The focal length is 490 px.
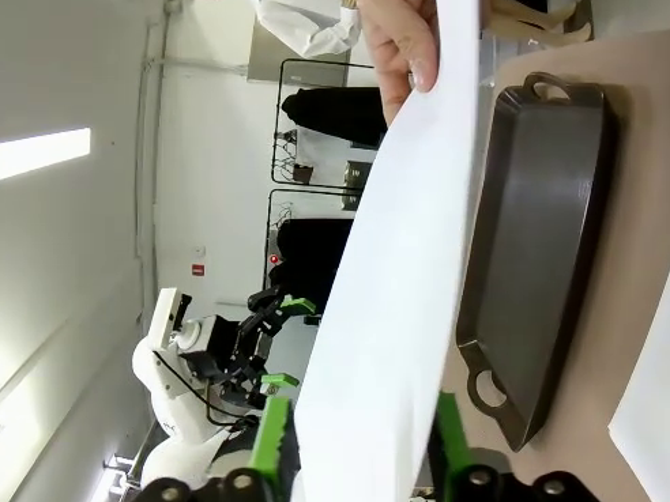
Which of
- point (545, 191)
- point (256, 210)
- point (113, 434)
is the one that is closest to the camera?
point (545, 191)

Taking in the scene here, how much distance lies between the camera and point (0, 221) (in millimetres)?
2136

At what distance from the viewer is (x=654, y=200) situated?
0.33m

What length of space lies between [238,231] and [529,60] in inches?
158.29

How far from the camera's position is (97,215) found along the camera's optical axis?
334.0 cm

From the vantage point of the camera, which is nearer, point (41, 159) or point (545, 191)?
point (545, 191)

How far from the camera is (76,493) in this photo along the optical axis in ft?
9.55

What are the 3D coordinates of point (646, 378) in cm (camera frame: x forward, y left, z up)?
(32.1, -24.2, -9.8)

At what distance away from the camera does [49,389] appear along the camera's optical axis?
262.9 centimetres

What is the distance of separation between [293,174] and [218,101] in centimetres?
95.4

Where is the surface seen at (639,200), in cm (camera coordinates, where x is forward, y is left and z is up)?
(35.4, -25.2, 4.5)

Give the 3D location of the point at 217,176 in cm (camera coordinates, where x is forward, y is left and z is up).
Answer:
(432.2, 106.2, 67.8)

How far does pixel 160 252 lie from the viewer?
14.851 feet

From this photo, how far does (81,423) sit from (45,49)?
99.04 inches

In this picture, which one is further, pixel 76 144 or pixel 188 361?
pixel 76 144

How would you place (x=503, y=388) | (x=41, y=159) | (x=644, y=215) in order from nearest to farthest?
(x=644, y=215) → (x=503, y=388) → (x=41, y=159)

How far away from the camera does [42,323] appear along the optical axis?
2616mm

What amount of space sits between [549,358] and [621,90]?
0.27m

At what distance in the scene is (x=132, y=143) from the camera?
384.5 cm

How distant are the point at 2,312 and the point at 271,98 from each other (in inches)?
111.25

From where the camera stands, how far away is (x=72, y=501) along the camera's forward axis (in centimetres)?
281.4

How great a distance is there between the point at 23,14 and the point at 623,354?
2832 mm

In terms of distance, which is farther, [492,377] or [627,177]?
[492,377]
